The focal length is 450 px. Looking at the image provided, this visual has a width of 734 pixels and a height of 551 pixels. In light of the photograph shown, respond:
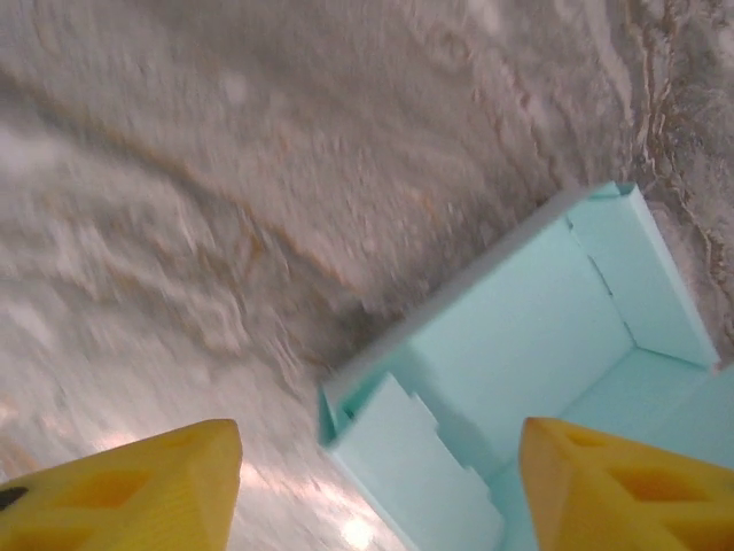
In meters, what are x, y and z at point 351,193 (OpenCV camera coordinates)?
(-0.009, -0.035, 0.192)

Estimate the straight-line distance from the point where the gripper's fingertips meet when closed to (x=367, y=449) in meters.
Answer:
0.079

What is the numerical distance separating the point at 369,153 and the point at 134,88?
93mm

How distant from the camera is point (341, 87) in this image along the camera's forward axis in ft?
0.608

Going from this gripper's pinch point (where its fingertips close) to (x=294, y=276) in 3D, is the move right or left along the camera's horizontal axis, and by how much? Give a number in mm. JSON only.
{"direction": "left", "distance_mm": 34}

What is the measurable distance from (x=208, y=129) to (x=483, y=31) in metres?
0.127

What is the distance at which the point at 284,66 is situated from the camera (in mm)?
178

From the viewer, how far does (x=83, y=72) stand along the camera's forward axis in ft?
0.523

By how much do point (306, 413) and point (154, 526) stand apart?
14.2 centimetres

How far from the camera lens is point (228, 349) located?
0.612 ft

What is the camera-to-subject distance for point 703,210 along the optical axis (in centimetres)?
24.9

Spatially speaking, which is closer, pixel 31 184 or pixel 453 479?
pixel 31 184

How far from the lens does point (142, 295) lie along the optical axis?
0.175 m

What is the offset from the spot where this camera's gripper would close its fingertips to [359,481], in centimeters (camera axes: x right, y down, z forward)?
(-0.6, 4.0, 7.1)

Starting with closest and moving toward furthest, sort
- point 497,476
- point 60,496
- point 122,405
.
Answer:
point 60,496
point 122,405
point 497,476

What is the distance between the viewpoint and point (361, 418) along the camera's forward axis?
16.6cm

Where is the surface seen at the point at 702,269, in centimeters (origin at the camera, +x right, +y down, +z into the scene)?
(18.9, -0.4, 25.5)

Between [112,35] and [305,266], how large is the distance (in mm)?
110

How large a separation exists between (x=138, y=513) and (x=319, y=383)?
0.143m

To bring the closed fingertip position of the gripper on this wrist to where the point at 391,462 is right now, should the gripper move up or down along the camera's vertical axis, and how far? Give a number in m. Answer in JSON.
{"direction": "down", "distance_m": 0.036}

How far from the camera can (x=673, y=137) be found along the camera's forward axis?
0.776 ft

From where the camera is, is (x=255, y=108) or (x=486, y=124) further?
(x=486, y=124)

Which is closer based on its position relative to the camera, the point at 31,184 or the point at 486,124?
the point at 31,184

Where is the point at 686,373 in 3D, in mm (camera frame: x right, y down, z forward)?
(152, 47, 216)

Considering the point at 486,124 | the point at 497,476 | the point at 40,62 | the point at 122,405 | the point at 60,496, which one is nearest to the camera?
the point at 60,496

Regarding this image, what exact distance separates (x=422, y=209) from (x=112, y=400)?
0.150m

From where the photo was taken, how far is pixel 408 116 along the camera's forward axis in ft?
0.639
